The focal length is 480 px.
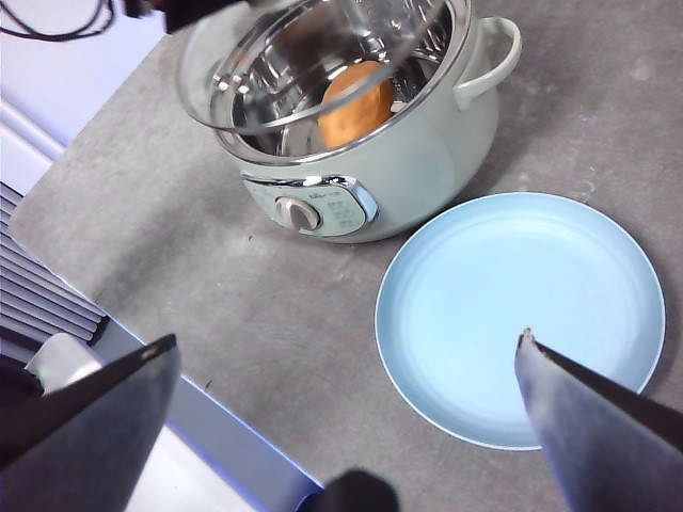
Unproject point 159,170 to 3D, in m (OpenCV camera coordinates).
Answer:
(-0.258, -0.114, 0.654)

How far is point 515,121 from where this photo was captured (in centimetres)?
46.2

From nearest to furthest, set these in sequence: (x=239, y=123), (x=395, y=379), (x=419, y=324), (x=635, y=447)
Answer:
1. (x=635, y=447)
2. (x=395, y=379)
3. (x=419, y=324)
4. (x=239, y=123)

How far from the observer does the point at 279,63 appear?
46.3 centimetres

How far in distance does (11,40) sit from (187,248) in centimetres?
97.8

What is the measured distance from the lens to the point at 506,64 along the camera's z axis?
0.335 meters

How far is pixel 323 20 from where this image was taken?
0.459 m

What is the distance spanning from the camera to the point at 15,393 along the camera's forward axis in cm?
50.8

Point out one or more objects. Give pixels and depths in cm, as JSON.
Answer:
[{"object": "steamer", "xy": [427, 139], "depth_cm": 35.4}, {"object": "orange-brown potato", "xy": [356, 105], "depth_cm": 41.0}]

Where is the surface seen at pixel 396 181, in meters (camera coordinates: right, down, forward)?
(0.035, -0.056, 0.367)

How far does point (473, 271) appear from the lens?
1.307 ft

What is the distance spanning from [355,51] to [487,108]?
6.13 inches

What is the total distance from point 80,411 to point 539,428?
102 millimetres

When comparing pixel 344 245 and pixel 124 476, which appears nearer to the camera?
pixel 124 476

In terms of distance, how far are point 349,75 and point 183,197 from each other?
0.936 feet

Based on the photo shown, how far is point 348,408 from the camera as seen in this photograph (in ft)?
1.281

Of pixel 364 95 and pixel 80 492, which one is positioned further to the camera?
pixel 364 95

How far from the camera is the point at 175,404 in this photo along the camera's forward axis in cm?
48.7
